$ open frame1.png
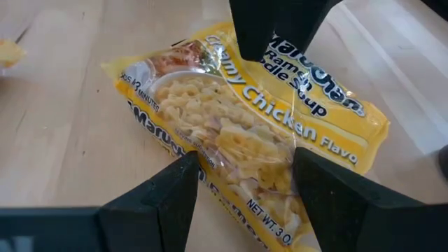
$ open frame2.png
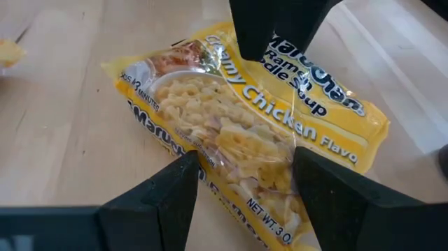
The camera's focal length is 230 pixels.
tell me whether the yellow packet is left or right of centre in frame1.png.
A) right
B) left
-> B)
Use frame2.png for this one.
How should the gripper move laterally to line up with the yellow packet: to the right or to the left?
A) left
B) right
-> A)
